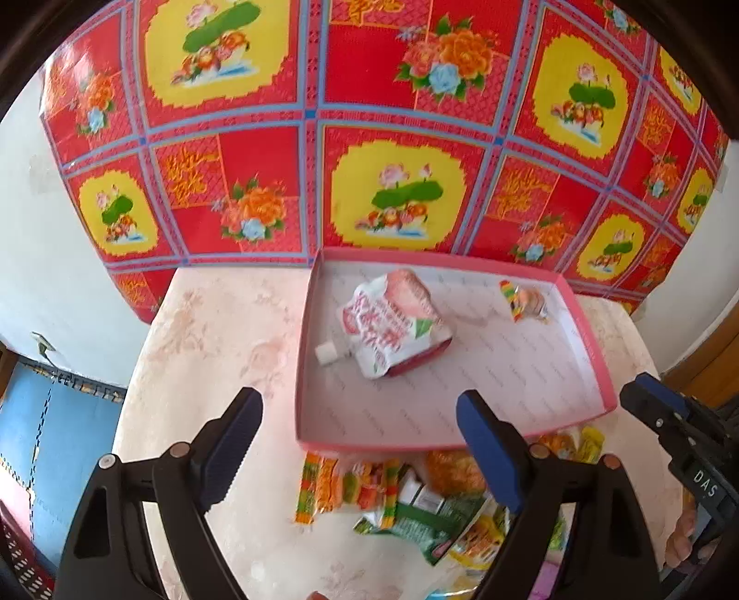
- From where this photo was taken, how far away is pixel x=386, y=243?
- 26.4 centimeters
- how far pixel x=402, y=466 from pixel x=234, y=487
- 11.4 centimeters
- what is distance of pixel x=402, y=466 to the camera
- 16.7 centimeters
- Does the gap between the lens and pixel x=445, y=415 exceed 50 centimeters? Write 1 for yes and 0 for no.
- 0
